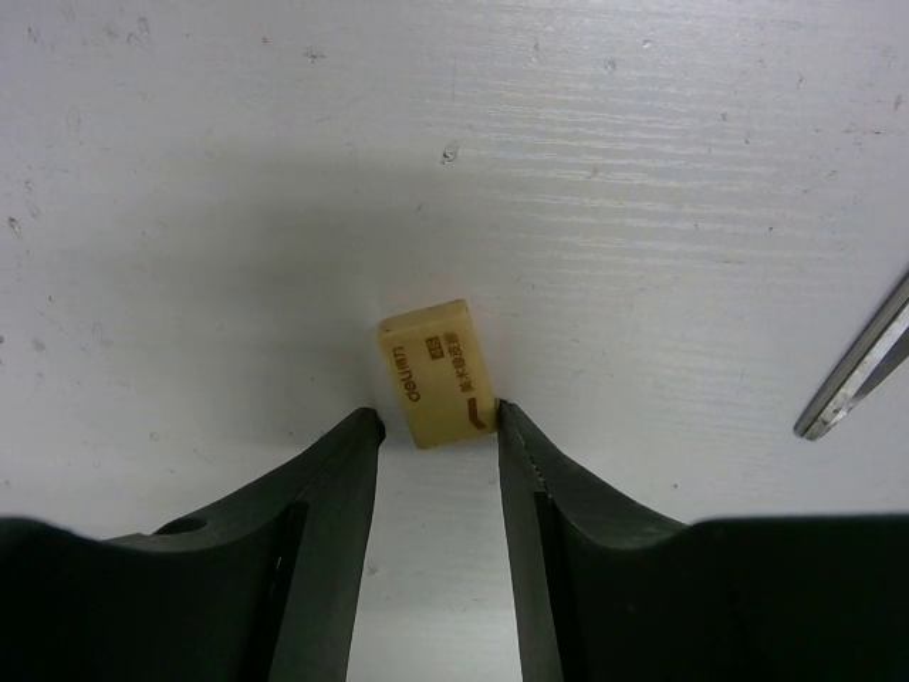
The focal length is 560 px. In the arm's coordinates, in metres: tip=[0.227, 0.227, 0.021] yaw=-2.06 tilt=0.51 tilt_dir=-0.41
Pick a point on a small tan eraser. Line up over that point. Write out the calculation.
Small tan eraser: at (431, 347)
Going straight down, the gripper lands at: (437, 417)
Error right in the picture ≈ -0.001 m
Error up in the picture ≈ 0.021 m
Picture right, in the arm's axes = (cos(yaw), sin(yaw)) = (cos(-2.06), sin(-2.06)) = (-0.470, -0.883)
Picture up, in the arm's axes = (-sin(yaw), cos(yaw)) = (0.883, -0.470)
Move = error right × picture right + error up × picture up = -0.001 × (-0.470, -0.883) + 0.021 × (0.883, -0.470) = (0.019, -0.009) m
Target = tip + move = (0.227, 0.227) + (0.019, -0.009) = (0.246, 0.218) m
Distance to move = √(0.019² + (-0.009)²) = 0.021 m
Lined up to begin with (within 0.02 m)? 0.021 ≥ 0.02, so no
